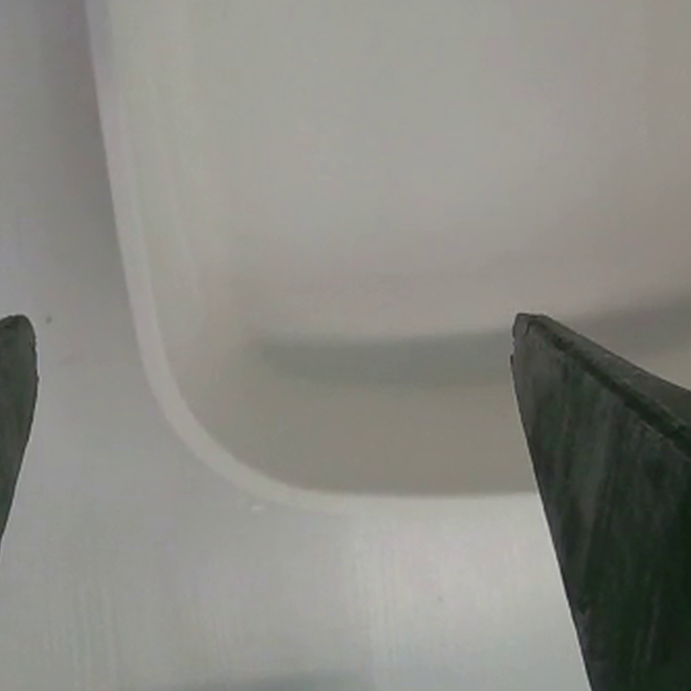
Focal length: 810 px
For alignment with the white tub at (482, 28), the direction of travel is right.
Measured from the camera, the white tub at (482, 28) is 39 centimetres away.
